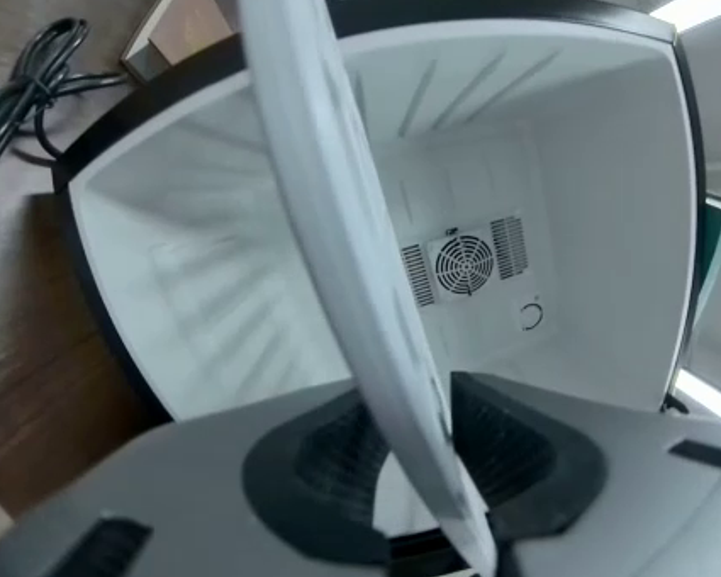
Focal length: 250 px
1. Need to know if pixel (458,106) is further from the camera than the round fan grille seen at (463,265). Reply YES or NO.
NO.
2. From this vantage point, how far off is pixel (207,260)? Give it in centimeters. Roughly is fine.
About 23 cm.
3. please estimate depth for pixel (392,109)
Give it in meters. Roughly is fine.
About 0.16 m.
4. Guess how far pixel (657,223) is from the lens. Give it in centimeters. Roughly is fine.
About 12 cm.
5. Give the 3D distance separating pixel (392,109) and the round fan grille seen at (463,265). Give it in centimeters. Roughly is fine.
About 21 cm.
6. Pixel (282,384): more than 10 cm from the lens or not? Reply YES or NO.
YES.
